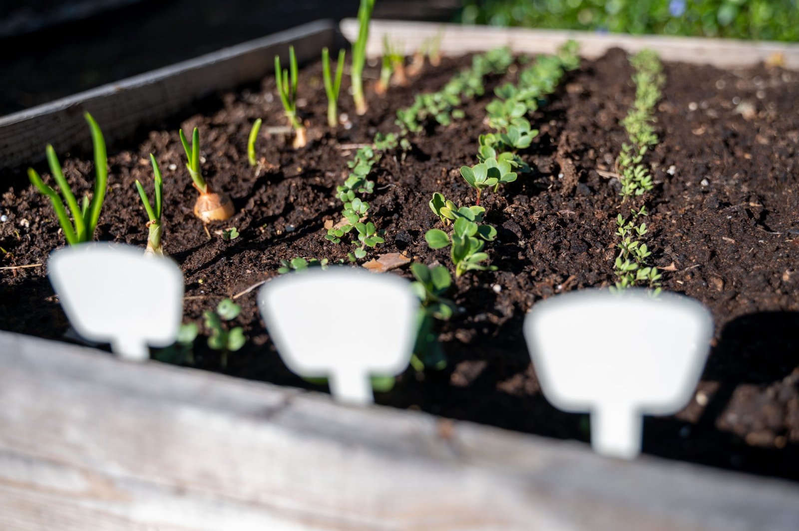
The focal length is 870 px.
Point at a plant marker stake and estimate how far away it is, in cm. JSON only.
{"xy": [618, 359], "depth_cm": 30.0}
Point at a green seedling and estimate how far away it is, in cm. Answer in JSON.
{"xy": [87, 207], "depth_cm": 41.2}
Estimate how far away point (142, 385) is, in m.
0.325
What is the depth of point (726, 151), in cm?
57.9
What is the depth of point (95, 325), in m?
0.344
